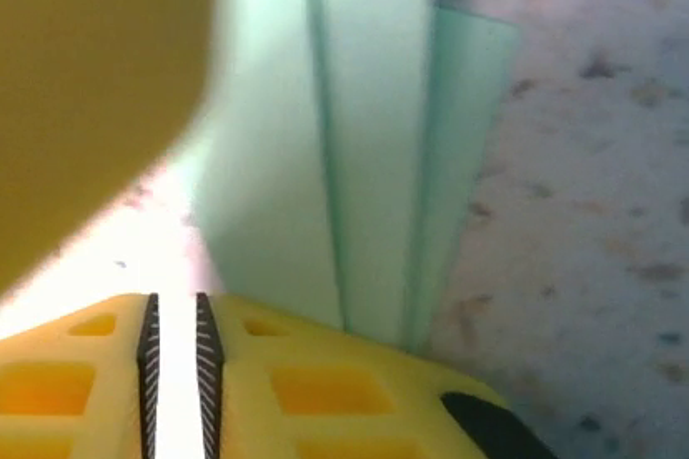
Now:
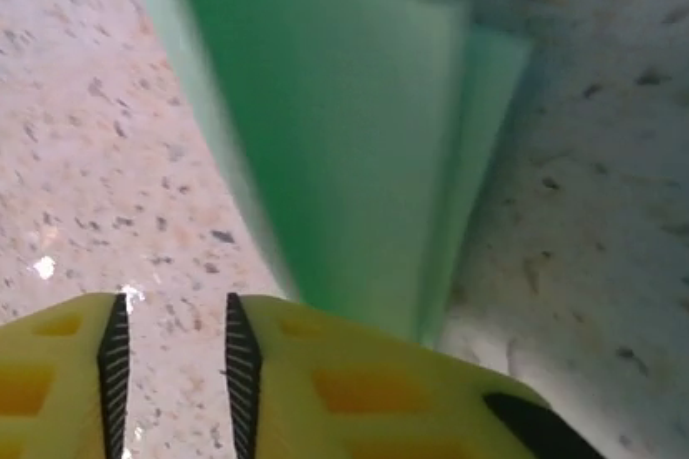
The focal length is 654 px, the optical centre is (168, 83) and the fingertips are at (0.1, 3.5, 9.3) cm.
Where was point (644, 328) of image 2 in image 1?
[611, 395]
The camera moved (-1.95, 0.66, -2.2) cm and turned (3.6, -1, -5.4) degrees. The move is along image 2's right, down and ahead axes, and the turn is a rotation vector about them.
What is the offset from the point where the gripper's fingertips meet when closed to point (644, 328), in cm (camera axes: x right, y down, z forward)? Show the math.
Match in image 1: (611, 395)
Lens distortion: small
Corrected for the turn = (611, 395) rotated by (-3.6, 1, 5.4) degrees = (609, 495)
Shift in y = 495 − 328 = 167 px
Pixels from centre = 495 − 83 = 412 px
Depth = (focal length × move down − pixels from centre × move ahead) / shift = (654 × 0.66 − 412 × (-2.2)) / 167 = (431.64 − (-906.4)) / 167 = 1338.04 / 167 = 8.0 cm
Right of the camera = (x − centre x) × depth / focal length = (644 − 168) × 8.0 / 654 = 5.8 cm
Down from the camera = (y − centre y) × depth / focal length = (328 − 83) × 8.0 / 654 = 3.0 cm
Offset = (right, down, depth) − fingertips = (5.8, 3.0, 8.0) − (0.1, 3.5, 9.3) = (5.7, -0.5, -1.3) cm
Between the fingers? no
